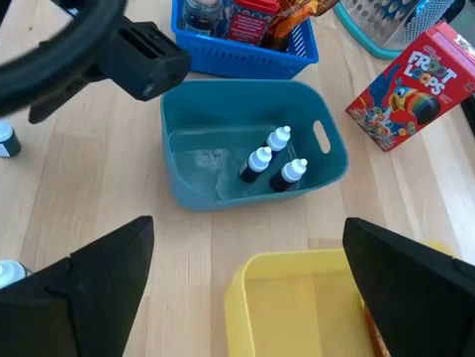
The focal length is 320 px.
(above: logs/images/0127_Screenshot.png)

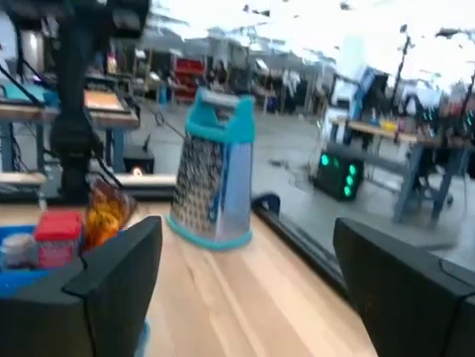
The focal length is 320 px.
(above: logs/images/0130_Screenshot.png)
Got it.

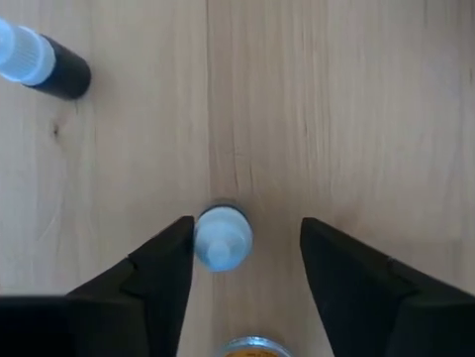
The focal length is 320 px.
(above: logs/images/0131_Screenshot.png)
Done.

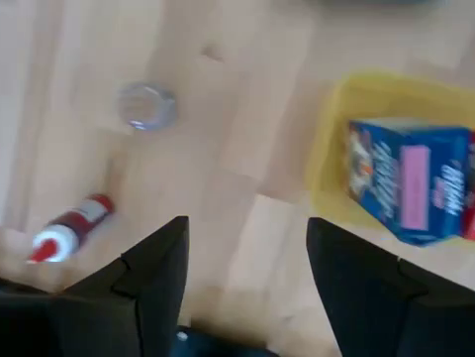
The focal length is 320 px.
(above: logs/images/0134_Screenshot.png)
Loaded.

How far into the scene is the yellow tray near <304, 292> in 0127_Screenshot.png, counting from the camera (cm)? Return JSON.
{"value_cm": 27.7}
